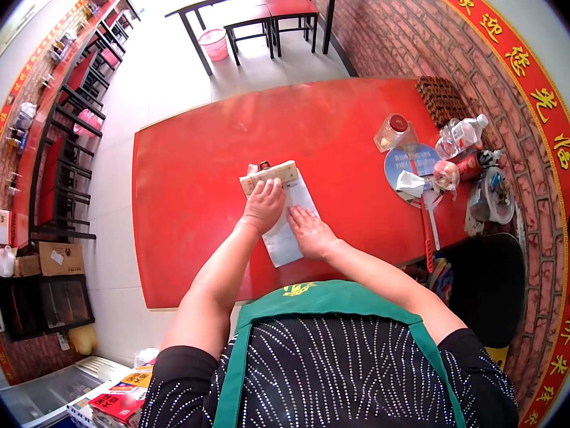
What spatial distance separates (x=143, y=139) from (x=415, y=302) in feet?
2.81

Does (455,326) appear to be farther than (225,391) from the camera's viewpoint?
Yes

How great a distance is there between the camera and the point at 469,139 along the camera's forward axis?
0.43m

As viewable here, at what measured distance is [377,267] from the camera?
0.34 m

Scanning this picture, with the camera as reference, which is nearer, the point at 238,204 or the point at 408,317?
the point at 408,317

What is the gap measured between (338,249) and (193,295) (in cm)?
28.4

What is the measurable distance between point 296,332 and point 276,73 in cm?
187.2

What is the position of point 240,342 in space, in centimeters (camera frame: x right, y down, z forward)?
(-4.2, 12.0, 17.7)

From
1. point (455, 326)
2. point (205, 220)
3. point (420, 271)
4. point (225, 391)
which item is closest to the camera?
point (225, 391)

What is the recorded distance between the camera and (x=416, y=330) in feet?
0.56

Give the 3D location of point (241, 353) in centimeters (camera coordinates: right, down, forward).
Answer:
(-3.8, 12.2, 16.2)

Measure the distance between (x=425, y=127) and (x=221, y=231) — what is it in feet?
2.50

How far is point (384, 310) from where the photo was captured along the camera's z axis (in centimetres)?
20.0

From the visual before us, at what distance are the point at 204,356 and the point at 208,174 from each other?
1.595 ft

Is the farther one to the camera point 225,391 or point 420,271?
point 420,271

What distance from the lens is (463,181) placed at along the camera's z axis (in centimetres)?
80.3

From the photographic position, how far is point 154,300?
1.741ft

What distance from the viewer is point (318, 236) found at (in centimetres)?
46.7

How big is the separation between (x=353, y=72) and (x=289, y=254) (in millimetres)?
1628

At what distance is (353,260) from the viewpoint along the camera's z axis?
39.0 cm

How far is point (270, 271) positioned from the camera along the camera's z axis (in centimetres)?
53.2

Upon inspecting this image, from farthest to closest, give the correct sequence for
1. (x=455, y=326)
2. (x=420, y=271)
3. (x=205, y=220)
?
1. (x=420, y=271)
2. (x=205, y=220)
3. (x=455, y=326)

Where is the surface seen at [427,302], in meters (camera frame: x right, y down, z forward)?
(0.205, 0.126, 0.248)
